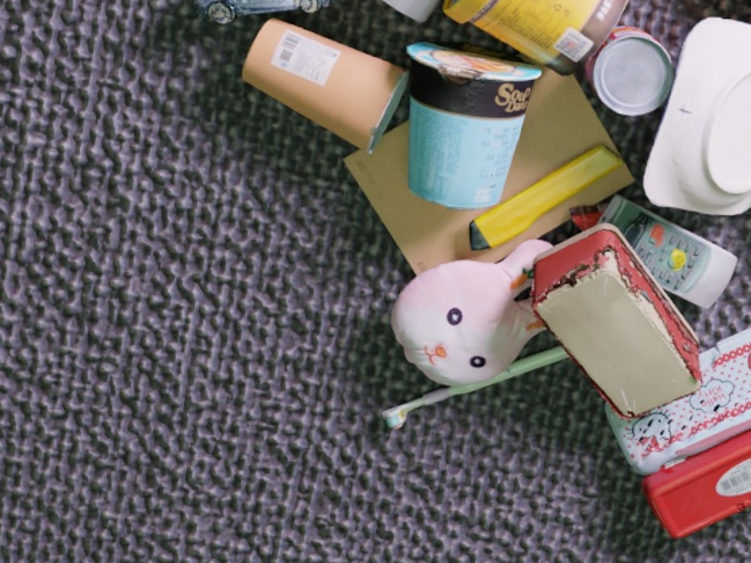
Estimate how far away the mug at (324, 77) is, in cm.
103.5
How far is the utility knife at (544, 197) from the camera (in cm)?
108.0
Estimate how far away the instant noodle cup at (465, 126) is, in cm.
102.5
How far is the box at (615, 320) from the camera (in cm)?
105.7
